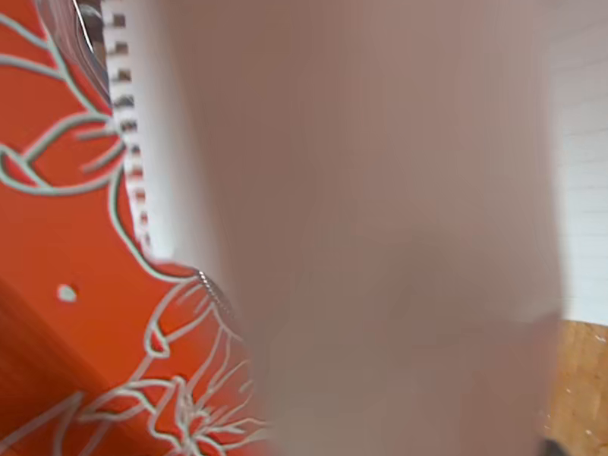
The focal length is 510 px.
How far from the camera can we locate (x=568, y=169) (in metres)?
0.125

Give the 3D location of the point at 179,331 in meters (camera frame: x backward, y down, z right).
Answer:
(-0.717, 0.119, -0.148)

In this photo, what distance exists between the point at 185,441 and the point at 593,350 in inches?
28.97

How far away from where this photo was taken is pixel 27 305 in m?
0.581

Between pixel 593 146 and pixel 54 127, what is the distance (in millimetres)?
501

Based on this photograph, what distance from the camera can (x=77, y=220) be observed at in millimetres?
573

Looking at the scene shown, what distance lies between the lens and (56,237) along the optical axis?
0.568 metres

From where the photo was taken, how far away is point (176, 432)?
0.797 m

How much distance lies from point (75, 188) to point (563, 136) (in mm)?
517

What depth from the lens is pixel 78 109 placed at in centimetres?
52.4

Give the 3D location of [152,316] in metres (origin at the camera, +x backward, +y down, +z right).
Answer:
(-0.682, 0.095, -0.171)

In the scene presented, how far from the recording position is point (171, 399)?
76.4 centimetres

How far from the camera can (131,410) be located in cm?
72.6

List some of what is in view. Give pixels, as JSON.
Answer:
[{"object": "blurred torn page", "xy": [376, 130]}]
